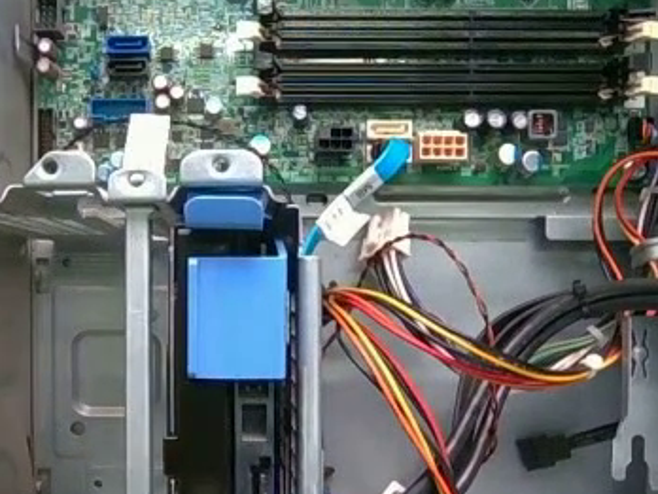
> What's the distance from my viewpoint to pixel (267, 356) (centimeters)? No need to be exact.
Roughly 16 centimeters from the viewpoint.
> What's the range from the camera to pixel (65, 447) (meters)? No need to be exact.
It's about 0.30 meters away.
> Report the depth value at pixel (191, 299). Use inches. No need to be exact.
The depth is 6 inches.
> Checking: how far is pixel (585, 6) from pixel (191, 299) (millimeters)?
It comes to 236 millimeters.
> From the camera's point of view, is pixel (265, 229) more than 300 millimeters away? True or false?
false
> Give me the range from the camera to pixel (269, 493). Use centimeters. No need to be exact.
Looks like 16 centimeters.
